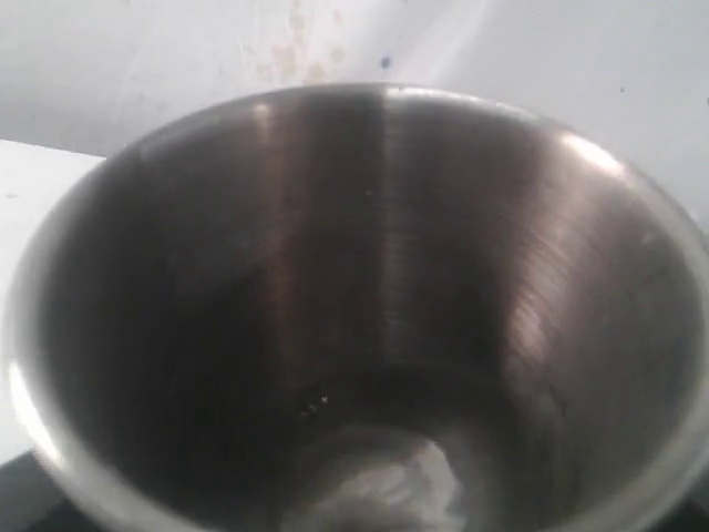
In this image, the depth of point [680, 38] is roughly 0.516 m.
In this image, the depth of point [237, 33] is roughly 0.543 m.
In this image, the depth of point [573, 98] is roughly 0.555 m.
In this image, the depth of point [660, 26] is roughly 0.511 m.
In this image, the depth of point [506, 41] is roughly 0.528 m.
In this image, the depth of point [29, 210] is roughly 0.492 m.
